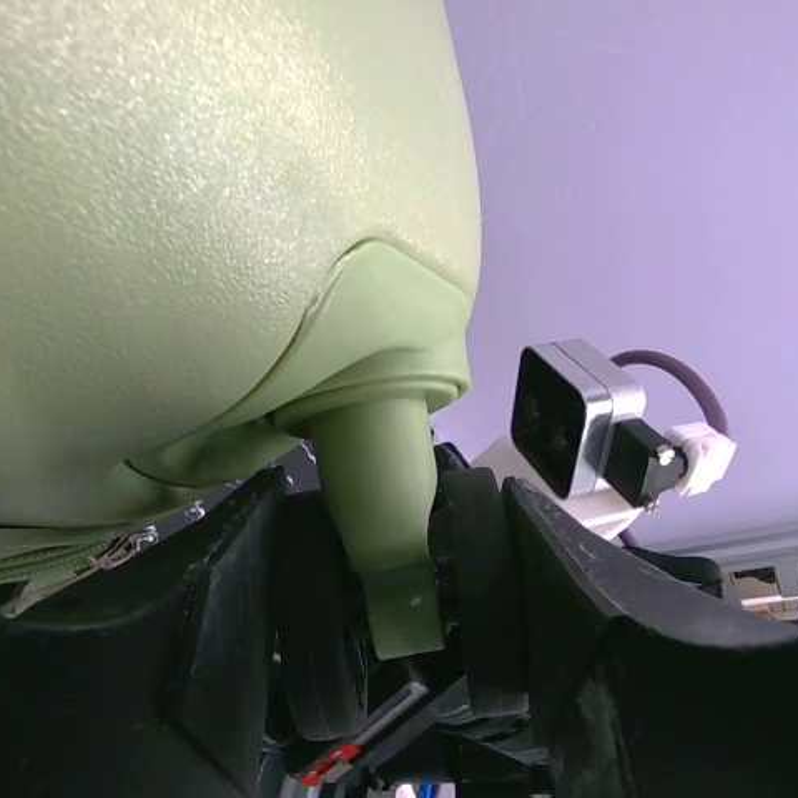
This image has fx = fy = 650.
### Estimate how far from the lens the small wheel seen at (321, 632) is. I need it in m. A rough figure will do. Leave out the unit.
0.12

